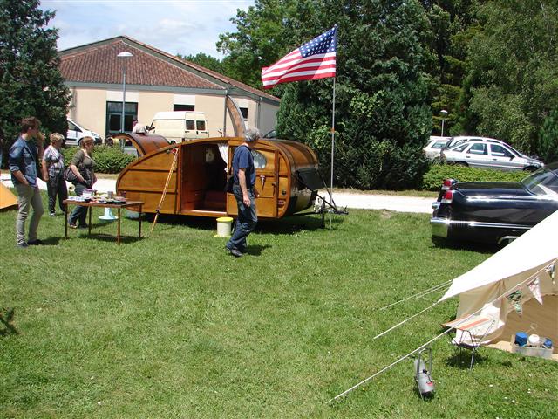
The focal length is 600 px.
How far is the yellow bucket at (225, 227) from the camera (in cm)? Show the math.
Opposite edges: (224, 216), (224, 237)
Physical span ≈ 35.2 cm
Span in pixels = 237 - 216 = 21 px
Distance from the camera = focal length × physical span / span in pixels = 600 × 35.2 / 21 = 1005.7 cm
